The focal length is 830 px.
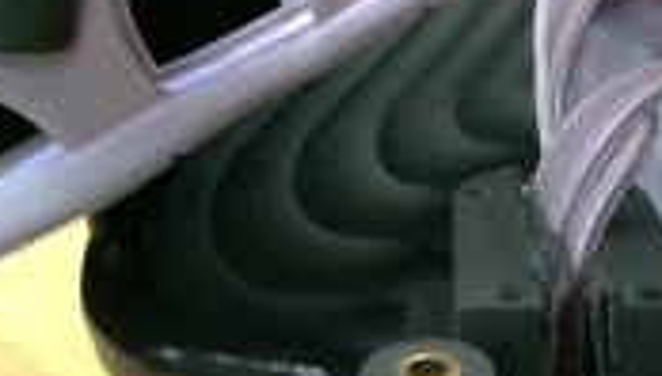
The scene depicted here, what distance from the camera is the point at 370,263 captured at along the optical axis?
9.23 inches

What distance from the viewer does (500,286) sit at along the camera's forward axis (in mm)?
82

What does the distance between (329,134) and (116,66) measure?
0.118 m

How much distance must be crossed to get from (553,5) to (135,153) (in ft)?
0.279

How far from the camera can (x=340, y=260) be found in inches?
9.48

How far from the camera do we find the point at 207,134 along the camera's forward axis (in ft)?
0.567

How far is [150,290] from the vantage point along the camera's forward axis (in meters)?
0.253

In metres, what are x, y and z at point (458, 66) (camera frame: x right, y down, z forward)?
(0.043, -0.040, 0.270)

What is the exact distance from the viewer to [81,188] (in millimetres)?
170

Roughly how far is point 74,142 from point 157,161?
0.61 inches

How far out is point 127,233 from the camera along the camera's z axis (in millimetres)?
271

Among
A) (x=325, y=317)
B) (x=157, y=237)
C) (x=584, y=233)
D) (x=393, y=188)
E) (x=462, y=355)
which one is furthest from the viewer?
(x=157, y=237)

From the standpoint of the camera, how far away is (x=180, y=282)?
0.835 feet

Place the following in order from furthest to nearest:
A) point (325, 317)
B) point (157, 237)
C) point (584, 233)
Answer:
1. point (157, 237)
2. point (325, 317)
3. point (584, 233)

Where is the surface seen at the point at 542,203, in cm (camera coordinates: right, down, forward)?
(2.9, 0.2, 11.1)

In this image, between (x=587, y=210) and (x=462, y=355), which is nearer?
(x=462, y=355)

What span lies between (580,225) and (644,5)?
0.161ft

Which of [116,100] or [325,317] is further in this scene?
[325,317]

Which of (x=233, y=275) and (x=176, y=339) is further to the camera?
(x=233, y=275)

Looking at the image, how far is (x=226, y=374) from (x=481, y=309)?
0.149 m

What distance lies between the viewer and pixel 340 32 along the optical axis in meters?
0.168

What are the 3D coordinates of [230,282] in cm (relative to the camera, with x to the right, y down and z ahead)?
(-2.8, 2.8, 25.2)

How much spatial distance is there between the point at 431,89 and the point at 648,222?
6.96 inches
